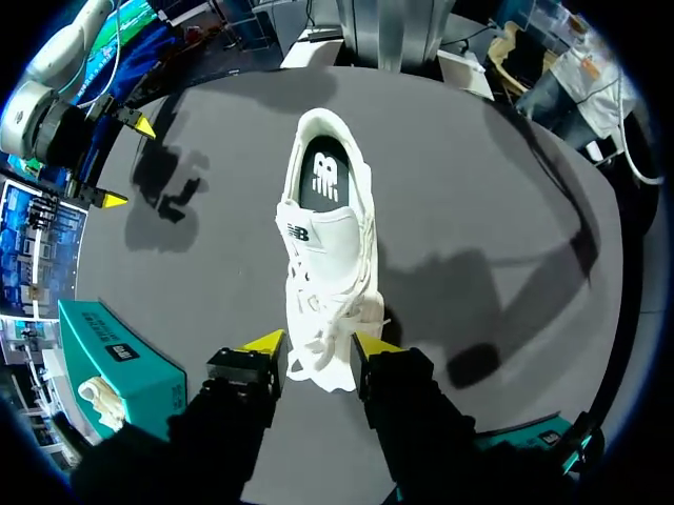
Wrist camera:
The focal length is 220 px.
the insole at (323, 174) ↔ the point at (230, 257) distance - 0.172 meters
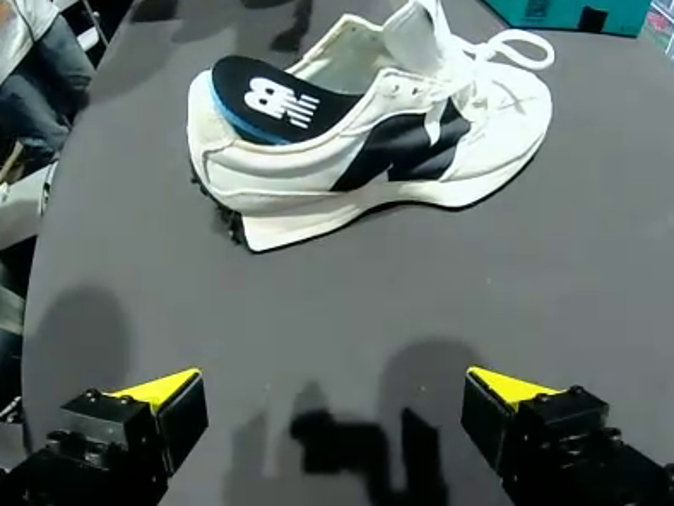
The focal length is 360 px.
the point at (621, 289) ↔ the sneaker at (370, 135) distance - 0.229 meters
